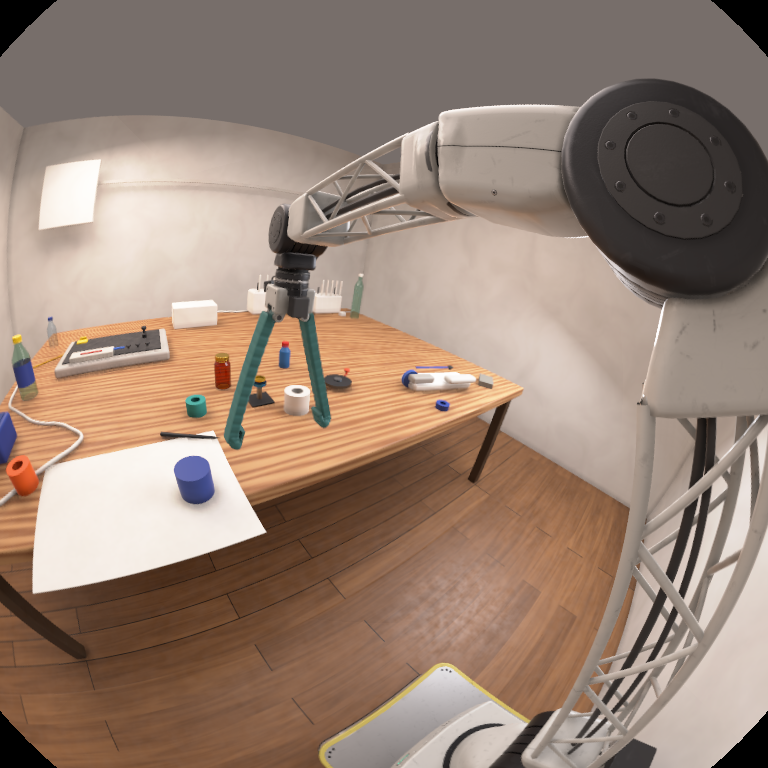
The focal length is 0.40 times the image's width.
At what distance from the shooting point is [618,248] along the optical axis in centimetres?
10.3

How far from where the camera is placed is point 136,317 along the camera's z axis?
2.20 meters

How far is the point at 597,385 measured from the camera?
198.9 cm

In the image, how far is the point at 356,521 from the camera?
59.63 inches

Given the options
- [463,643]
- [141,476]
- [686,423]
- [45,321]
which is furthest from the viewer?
[45,321]

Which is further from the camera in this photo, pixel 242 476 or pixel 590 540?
pixel 590 540

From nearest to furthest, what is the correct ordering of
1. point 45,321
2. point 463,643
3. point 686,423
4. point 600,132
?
point 600,132 < point 686,423 < point 463,643 < point 45,321

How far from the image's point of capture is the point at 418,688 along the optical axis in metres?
0.57

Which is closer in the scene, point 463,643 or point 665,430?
point 463,643

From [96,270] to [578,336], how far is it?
420.7 cm

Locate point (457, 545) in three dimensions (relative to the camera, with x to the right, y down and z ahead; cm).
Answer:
(39.7, 87.3, 145.2)

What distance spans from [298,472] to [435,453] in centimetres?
161.5

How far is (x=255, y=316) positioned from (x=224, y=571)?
1717 mm

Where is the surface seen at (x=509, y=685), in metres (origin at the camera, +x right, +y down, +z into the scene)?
(0.509, 1.223, 0.718)

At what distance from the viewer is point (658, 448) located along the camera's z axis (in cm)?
162.5

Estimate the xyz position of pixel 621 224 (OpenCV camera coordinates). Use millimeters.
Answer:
(111, -75, 98)

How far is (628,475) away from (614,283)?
4.990 ft

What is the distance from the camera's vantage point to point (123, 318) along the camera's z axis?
2106 mm

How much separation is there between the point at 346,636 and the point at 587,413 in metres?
2.28

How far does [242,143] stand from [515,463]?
389.4 cm

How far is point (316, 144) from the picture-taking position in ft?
8.47

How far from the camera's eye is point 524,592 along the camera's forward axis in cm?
117.5

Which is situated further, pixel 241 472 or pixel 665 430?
pixel 665 430
